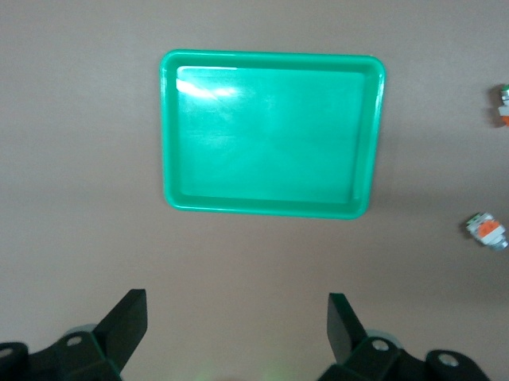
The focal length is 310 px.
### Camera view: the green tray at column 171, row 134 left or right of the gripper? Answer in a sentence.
Relative to my fingers, the green tray at column 171, row 134 is on my left.

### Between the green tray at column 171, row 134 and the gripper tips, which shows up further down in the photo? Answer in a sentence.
The gripper tips are further down in the photo.

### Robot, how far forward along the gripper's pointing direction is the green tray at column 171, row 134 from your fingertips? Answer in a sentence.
The green tray at column 171, row 134 lies ahead of the gripper tips, along the gripper axis, by 13.7in.

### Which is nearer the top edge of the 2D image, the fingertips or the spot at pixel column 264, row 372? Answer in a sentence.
The fingertips are nearer the top of the 2D image than the spot at pixel column 264, row 372.

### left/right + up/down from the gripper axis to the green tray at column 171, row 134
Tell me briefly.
You'd move 5.1in to the left and 5.1in up.

